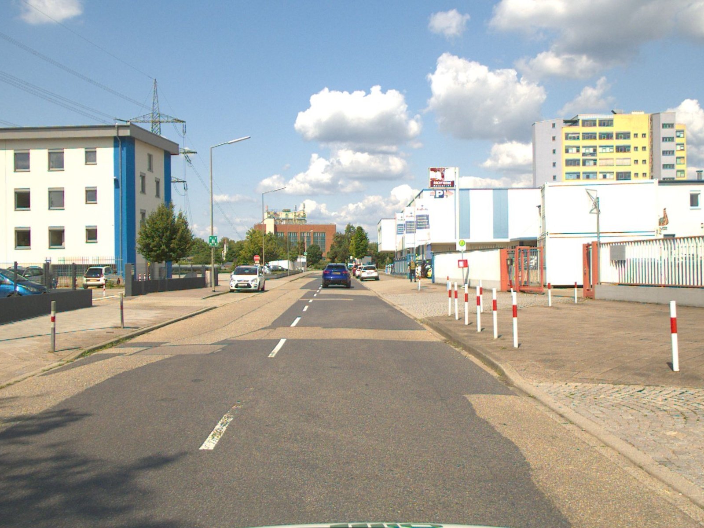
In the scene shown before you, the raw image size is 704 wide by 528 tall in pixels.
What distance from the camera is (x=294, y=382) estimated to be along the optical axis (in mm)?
9844

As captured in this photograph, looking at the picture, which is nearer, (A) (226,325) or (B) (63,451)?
(B) (63,451)

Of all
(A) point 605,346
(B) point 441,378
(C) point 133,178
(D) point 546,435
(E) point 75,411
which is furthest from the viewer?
(C) point 133,178

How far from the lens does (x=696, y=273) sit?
20.7 meters

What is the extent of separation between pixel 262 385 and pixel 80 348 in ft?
20.8

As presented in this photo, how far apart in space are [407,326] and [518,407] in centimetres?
1133

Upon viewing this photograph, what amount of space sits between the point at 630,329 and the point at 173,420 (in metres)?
11.3

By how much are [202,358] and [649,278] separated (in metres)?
16.1

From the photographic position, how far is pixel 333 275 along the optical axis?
157ft

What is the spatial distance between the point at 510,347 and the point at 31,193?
53920mm

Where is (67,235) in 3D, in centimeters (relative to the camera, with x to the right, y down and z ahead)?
(-2319, -223, 5775)

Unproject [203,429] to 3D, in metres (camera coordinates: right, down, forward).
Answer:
(-1.46, 1.55, 6.98)

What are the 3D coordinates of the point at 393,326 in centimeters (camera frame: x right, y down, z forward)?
(114, 163, 1945)

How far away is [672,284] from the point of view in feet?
71.6

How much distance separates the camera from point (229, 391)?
30.1ft

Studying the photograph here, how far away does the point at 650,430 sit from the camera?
22.9 feet

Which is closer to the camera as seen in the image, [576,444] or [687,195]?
[576,444]

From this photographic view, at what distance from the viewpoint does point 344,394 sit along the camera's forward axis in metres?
9.02

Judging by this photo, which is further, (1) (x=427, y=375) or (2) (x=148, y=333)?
(2) (x=148, y=333)

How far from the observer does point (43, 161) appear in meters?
57.9

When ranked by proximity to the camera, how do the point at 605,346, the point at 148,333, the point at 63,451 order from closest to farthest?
the point at 63,451 → the point at 605,346 → the point at 148,333

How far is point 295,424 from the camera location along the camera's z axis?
23.8ft

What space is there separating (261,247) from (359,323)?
59814mm
